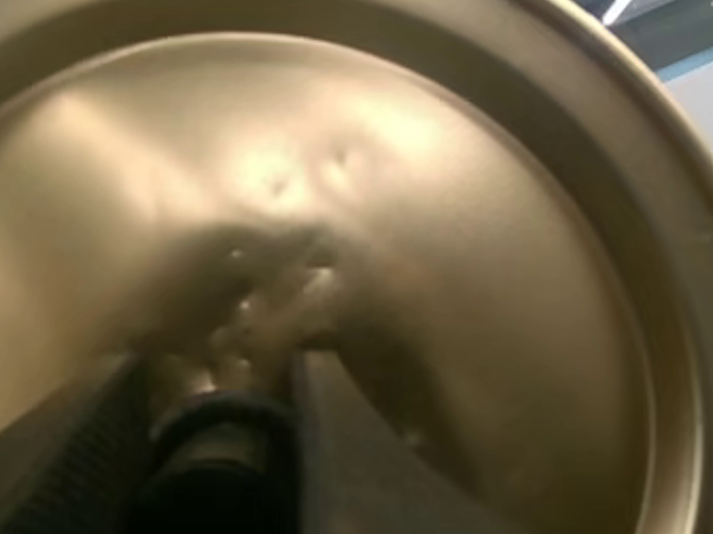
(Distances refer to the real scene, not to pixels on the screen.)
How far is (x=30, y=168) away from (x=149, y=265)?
27mm

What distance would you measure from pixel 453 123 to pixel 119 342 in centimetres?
6.9

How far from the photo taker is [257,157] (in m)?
0.142

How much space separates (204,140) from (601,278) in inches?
2.89

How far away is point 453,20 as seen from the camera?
0.453 feet

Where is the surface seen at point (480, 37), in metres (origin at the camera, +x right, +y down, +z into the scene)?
(0.021, -0.039, 0.138)

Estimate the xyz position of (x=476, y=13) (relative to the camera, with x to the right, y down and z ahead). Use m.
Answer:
(0.020, -0.043, 0.137)

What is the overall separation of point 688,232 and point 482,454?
0.052 metres

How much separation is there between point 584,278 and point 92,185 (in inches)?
3.43

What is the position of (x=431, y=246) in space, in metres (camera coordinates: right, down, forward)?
(0.013, -0.004, 0.145)

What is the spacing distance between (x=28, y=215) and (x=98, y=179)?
0.014 meters

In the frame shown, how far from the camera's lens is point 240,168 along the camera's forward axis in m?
0.142

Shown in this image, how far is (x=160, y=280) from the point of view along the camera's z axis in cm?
14.0

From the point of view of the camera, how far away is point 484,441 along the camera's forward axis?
5.83 inches

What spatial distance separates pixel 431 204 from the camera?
0.474 feet

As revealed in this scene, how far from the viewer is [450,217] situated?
0.475 ft

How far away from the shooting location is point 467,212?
0.145m

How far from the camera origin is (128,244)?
0.459 ft
